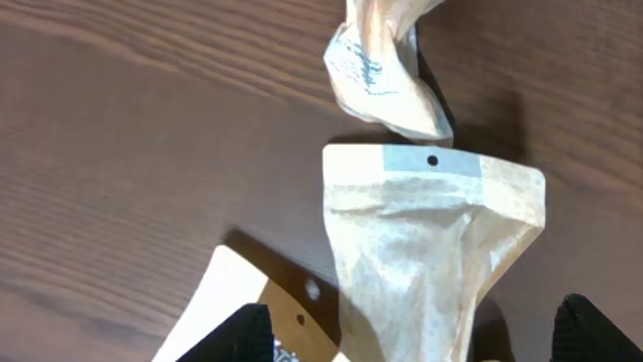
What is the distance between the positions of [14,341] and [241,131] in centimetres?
23.0

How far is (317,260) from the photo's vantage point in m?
0.377

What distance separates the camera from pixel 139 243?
39.5 cm

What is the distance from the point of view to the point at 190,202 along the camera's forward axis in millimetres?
390

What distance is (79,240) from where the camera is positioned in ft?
1.317

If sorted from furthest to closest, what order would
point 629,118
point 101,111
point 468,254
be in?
point 101,111 → point 629,118 → point 468,254

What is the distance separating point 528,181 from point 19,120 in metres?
0.374

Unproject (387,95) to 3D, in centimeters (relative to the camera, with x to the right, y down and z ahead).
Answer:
(4.3, -5.5, 31.8)

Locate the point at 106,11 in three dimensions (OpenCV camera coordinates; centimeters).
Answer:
(-16.3, -13.0, 39.9)

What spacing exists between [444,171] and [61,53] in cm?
30.3

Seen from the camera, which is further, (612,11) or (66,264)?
(66,264)

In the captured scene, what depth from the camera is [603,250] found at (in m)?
0.348

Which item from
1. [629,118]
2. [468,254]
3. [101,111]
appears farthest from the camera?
[101,111]

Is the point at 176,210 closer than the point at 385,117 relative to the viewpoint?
No

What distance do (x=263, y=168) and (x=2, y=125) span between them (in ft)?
0.668

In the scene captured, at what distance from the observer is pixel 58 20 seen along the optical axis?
0.404 m

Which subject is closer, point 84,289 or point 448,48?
point 448,48

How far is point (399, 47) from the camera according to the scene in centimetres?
32.1

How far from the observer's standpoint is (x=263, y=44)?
382 mm

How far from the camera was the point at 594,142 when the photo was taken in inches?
13.70

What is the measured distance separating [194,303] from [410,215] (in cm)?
17.0

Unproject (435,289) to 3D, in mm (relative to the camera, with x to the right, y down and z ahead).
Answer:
(74, 70, 323)

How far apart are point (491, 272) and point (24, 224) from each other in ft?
1.128
